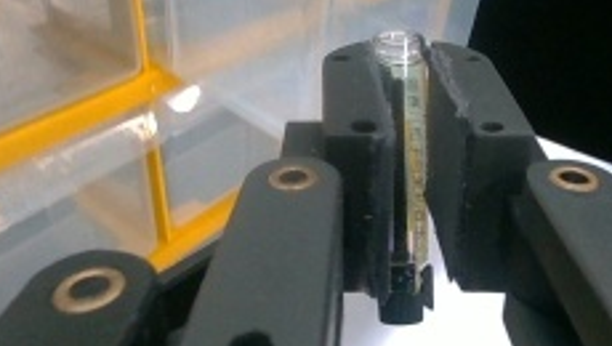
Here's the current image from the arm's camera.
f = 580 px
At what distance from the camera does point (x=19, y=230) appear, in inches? Roughly 8.8in.
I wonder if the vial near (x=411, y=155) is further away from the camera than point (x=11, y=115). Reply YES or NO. NO.
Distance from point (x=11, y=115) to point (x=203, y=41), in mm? Roughly 67mm.
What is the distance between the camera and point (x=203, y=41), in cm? Roughly 20.7cm.
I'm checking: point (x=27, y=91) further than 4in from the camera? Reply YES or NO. YES.
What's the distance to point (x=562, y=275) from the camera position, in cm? Roughly 6.6cm.
